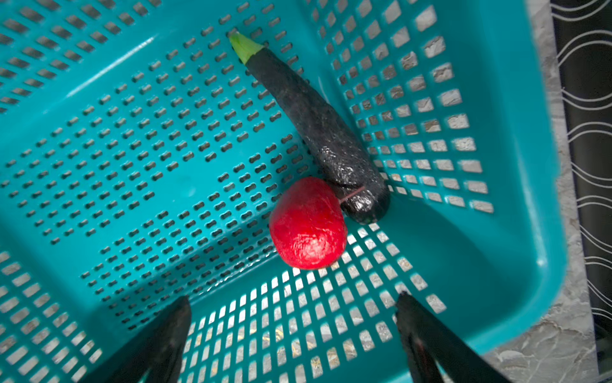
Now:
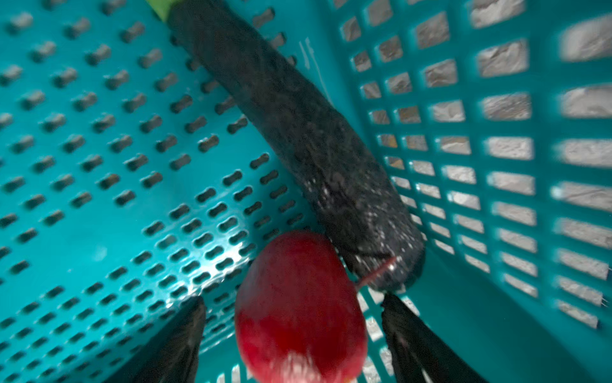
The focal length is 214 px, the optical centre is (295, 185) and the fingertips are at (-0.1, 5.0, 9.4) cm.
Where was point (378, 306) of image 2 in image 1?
[362, 238]
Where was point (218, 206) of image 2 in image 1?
[261, 165]
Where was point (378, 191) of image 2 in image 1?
[352, 146]
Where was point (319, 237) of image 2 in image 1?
[320, 179]
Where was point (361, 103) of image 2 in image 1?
[345, 102]
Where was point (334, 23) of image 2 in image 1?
[328, 62]
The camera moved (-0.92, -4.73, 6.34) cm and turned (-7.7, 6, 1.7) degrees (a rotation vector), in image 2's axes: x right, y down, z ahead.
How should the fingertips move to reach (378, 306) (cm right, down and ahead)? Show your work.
Match in image 1: (362, 238)
Lens distortion: small
Without the rotation = (362, 238) rotated by (7.7, -6, -1.7) degrees = (338, 206)
Disparity in y = 206 - 306 = -100 px
Pixels from centre = 206 - 185 = 21 px
Depth = (focal length · move down - pixels from centre · move ahead) / disparity = (214 · (-4.73) - 21 · 6.34) / (-100) = (-1012.22 - 133.14) / (-100) = -1145.36 / (-100) = 11.5 cm
Right of the camera ≈ 4.4 cm
Down from the camera ≈ 6.1 cm
From the fingertips = (right, down, depth) - fingertips = (4.4, 6.1, 11.5) - (-0.1, 5.0, 9.4) = (4.5, 1.1, 2.1) cm
Between the fingers? maybe
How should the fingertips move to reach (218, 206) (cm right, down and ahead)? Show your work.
Match in image 1: (261, 165)
Lens distortion: small
Without the rotation = (261, 165) rotated by (7.7, -6, -1.7) degrees = (235, 136)
Disparity in y = 136 - 206 = -70 px
Pixels from centre = 136 - 185 = -49 px
Depth = (focal length · move down - pixels from centre · move ahead) / disparity = (214 · (-4.73) - (-49) · 6.34) / (-70) = (-1012.22 - (-310.66)) / (-70) = -701.56 / (-70) = 10.0 cm
Right of the camera = (x - centre x) · depth / focal length = (218 - 295) · 10.0 / 214 = -3.6 cm
Down from the camera = (y - centre y) · depth / focal length = (206 - 185) · 10.0 / 214 = 1.0 cm
From the fingertips = (right, down, depth) - fingertips = (-3.6, 1.0, 10.0) - (-0.1, 5.0, 9.4) = (-3.5, -4.0, 0.6) cm
Between the fingers? no
